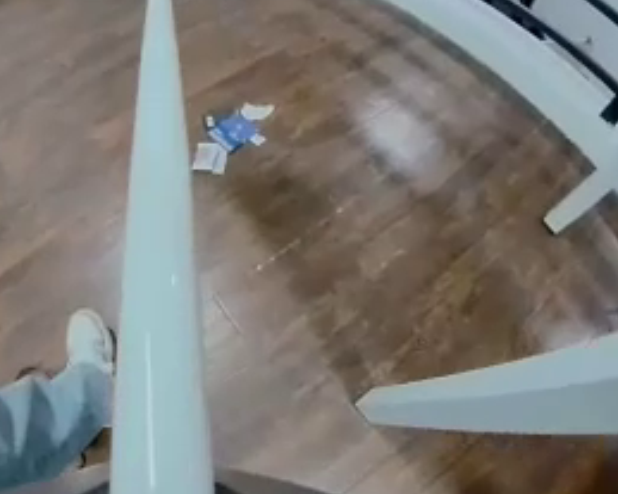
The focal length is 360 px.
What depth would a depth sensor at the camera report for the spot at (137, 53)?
44.5 in
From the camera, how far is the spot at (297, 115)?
41.9 in
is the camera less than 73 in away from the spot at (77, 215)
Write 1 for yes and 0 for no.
1
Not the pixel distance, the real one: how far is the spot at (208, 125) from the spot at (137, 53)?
19.0 in
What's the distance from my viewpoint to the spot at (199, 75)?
43.3 in
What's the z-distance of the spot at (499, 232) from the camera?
39.1 in
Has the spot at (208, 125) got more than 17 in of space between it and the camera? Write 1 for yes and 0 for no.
1
